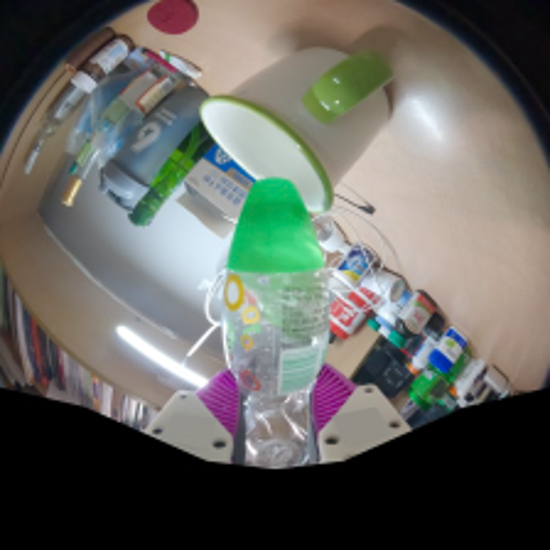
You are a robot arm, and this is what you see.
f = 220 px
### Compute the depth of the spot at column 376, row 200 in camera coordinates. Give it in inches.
9.0 in

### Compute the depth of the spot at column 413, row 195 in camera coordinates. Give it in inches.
6.5 in

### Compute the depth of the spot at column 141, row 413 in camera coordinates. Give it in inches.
12.9 in

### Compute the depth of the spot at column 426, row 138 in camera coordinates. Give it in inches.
3.8 in

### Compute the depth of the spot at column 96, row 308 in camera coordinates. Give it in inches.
13.1 in

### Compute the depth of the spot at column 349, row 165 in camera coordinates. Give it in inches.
3.9 in

